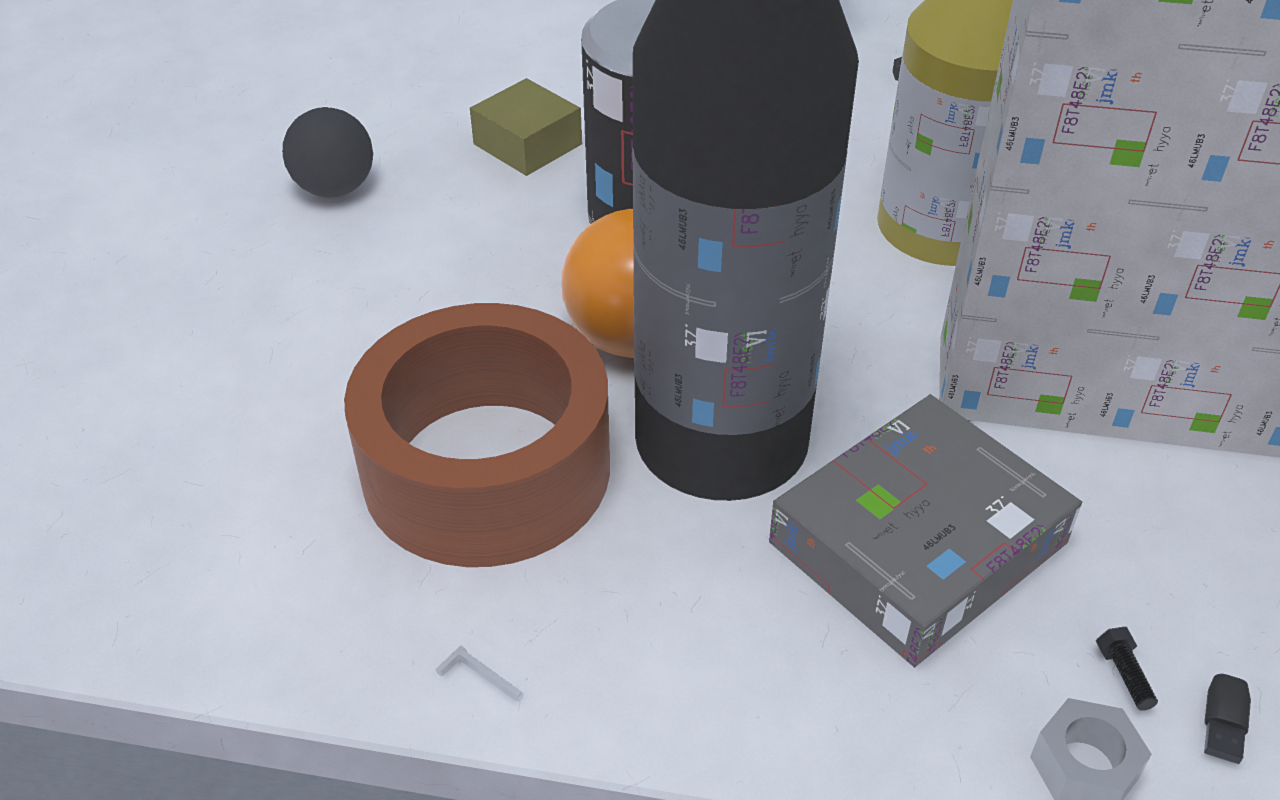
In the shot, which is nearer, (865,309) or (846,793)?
(846,793)

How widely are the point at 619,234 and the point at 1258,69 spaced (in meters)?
0.256

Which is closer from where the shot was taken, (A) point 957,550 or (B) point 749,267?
(B) point 749,267

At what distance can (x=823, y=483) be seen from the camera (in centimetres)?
51.8

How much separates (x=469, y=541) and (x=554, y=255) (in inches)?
7.82

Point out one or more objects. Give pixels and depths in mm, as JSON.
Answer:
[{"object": "USB stick", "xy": [1227, 717], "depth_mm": 464}, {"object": "hex key", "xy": [480, 670], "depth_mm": 485}]

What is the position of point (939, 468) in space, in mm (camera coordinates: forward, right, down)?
(523, 119, 27)

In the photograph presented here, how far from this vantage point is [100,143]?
0.733 meters

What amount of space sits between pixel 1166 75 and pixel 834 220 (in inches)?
4.79

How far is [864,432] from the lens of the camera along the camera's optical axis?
1.885 feet

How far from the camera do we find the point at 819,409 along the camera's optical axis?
58.5 cm

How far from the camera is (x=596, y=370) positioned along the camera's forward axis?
0.533 m

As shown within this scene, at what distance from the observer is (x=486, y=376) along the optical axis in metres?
0.574

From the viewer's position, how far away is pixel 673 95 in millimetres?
421

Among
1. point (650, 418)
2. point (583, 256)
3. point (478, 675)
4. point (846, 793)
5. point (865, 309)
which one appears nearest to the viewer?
point (846, 793)

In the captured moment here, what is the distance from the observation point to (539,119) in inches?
27.77

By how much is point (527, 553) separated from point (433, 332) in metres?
0.102

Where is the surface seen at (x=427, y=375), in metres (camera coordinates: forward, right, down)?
(0.560, -0.090, -0.010)
